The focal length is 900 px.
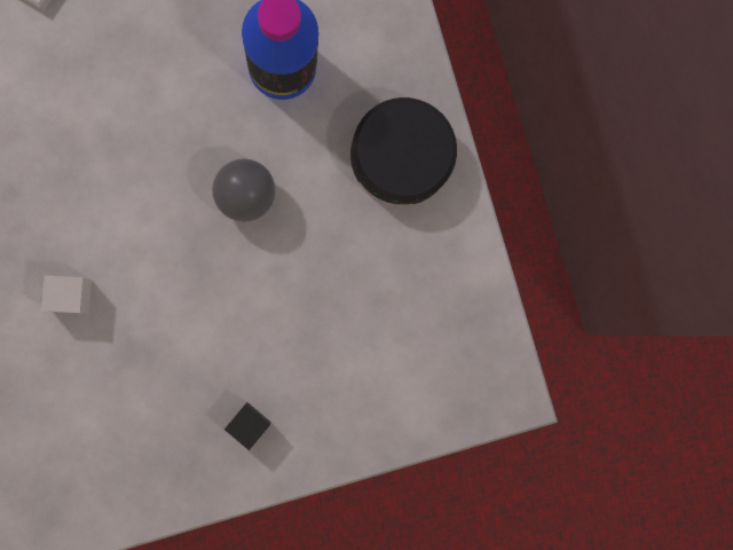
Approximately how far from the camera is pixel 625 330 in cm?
138.3

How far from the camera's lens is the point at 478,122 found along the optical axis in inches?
62.62

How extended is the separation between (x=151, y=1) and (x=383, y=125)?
22.5 centimetres

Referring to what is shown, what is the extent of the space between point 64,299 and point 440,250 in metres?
0.305

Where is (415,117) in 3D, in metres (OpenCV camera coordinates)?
(0.039, -0.127, 0.723)

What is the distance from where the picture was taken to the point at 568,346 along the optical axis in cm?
157.7

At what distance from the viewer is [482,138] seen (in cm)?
158.9

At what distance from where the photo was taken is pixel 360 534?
153.0cm

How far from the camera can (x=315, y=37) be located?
66.6 centimetres

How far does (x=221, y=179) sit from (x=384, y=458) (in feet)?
0.856

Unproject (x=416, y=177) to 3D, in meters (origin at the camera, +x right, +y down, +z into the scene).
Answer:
(0.040, -0.078, 0.720)

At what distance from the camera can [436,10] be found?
1598mm

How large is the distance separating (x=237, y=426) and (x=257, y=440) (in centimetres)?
1.9

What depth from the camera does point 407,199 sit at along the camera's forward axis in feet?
2.367

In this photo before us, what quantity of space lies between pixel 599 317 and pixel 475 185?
79.4 cm

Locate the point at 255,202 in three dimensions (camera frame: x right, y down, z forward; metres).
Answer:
(-0.086, -0.057, 0.700)

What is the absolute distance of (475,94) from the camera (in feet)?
5.228
